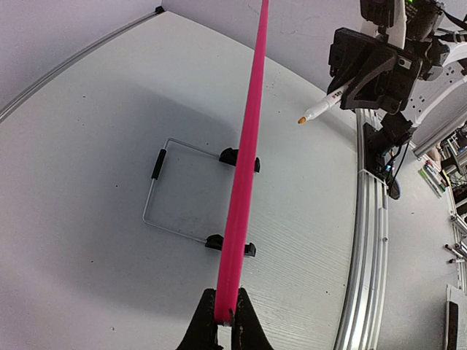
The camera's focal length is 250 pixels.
Suppose the marker at (333, 98) and the pink bar at (241, 200) swapped spots. In the image, which side of the marker at (333, 98) would the pink bar at (241, 200) then be on: left or right? Answer: Right
If the gripper moved right, as seen from its wrist camera, would that carry it toward the marker at (333, 98)? Answer: Yes
